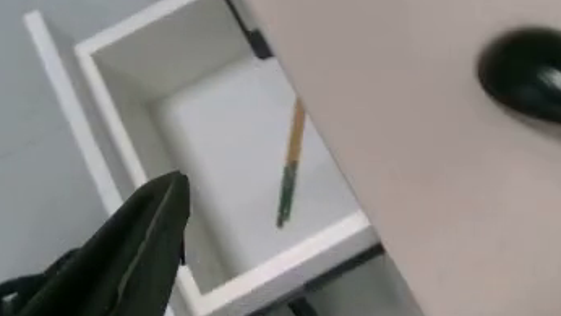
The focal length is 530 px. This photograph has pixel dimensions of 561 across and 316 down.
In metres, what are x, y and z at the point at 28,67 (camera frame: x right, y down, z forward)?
(-0.548, -0.196, 1.258)

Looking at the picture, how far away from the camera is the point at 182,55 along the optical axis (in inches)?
26.01

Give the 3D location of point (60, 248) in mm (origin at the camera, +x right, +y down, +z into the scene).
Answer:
(-446, 190, 1131)

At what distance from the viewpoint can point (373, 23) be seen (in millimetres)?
234

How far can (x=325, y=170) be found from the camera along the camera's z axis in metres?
0.631

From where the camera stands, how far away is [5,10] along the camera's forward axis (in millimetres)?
1308

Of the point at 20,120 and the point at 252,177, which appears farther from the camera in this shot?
the point at 20,120

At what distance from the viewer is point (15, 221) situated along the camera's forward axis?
117.3cm

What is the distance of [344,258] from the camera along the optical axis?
57.0cm

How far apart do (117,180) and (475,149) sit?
40.2 cm

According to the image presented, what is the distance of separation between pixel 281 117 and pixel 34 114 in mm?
777

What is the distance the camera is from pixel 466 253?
0.196 meters

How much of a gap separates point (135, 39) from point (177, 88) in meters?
0.097

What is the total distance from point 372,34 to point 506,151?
0.253 feet

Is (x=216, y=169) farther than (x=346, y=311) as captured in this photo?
No

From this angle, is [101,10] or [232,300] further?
[101,10]

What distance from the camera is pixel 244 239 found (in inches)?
24.53

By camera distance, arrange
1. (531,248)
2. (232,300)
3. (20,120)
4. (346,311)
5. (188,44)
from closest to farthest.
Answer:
(531,248) → (232,300) → (188,44) → (346,311) → (20,120)

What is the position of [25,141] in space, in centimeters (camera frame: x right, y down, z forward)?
(-54.2, -3.1, 121.5)

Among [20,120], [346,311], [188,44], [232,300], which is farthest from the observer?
[20,120]

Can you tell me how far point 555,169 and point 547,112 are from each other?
0.023m

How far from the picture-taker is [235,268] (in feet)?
2.038

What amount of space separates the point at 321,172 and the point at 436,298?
1.445 ft
